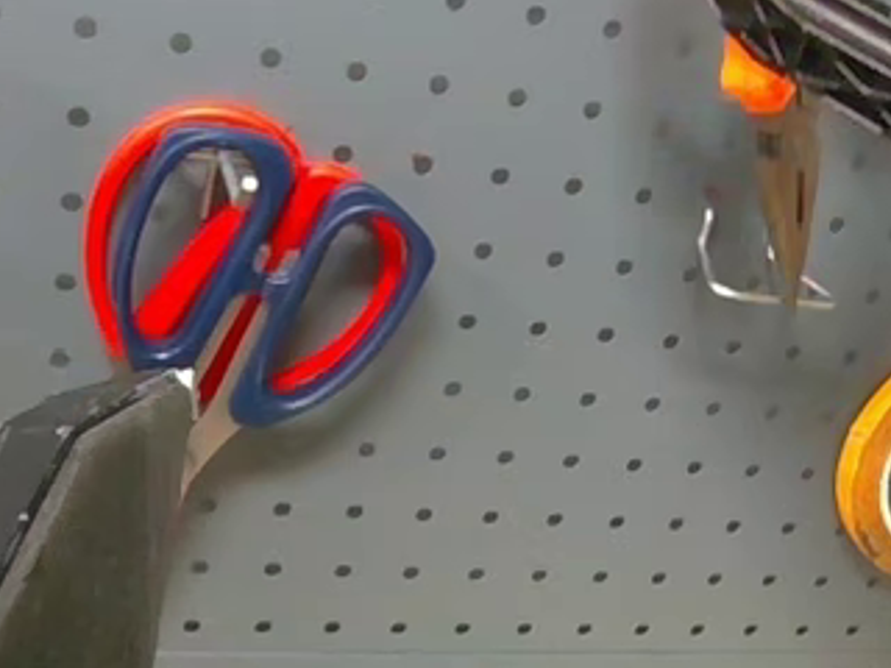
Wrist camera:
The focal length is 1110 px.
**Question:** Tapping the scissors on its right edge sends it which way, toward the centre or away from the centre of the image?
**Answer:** Away from the centre

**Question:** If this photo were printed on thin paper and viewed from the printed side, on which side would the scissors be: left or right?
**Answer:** Left

